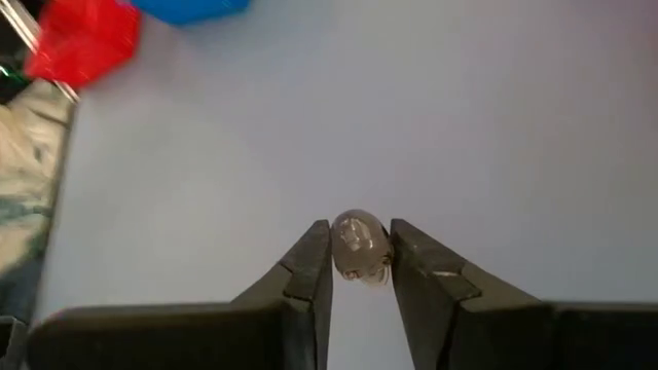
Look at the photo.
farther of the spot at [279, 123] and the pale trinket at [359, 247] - The spot at [279, 123].
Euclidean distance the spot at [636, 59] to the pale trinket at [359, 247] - 16.4 cm.
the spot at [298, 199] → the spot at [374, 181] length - 5.5 cm.
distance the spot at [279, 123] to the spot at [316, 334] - 20.5 cm.
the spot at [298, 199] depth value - 22.6 cm.
